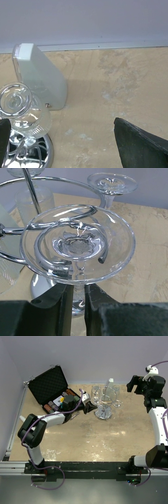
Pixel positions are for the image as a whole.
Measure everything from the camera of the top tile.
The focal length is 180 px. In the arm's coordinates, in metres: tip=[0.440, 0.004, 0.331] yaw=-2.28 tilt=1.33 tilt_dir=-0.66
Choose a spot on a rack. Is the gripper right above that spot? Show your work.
Rack: at (26, 158)
Going straight down, the gripper lands at: (86, 165)
Offset right in the image ≈ -0.141 m
Offset up in the image ≈ 0.015 m
Image right, in the arm's axes = (cos(yaw), sin(yaw)) = (cos(-2.28), sin(-2.28)) = (-0.651, -0.759)
Image up, in the arm's axes = (-sin(yaw), cos(yaw)) = (0.759, -0.651)
Move = offset right × image right + offset up × image up = -0.141 × (-0.651, -0.759) + 0.015 × (0.759, -0.651) = (0.103, 0.097) m
New position = tip + move = (0.440, 0.004) + (0.103, 0.097) = (0.543, 0.101) m
Length of the move = √(0.103² + 0.097²) = 0.141 m
Lined up (within 0.02 m)? 0.141 ≥ 0.02, so no
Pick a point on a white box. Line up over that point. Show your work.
White box: at (38, 76)
Going straight down, the gripper lands at: (86, 165)
Offset right in the image ≈ -0.077 m
Offset up in the image ≈ 0.150 m
Image right, in the arm's axes = (cos(yaw), sin(yaw)) = (cos(-2.28), sin(-2.28)) = (-0.651, -0.759)
Image up, in the arm's axes = (-sin(yaw), cos(yaw)) = (0.759, -0.651)
Move = offset right × image right + offset up × image up = -0.077 × (-0.651, -0.759) + 0.150 × (0.759, -0.651) = (0.164, -0.039) m
New position = tip + move = (0.440, 0.004) + (0.164, -0.039) = (0.604, -0.035) m
Length of the move = √(0.164² + (-0.039)²) = 0.169 m
Lined up to begin with (within 0.02 m)? 0.169 ≥ 0.02, so no
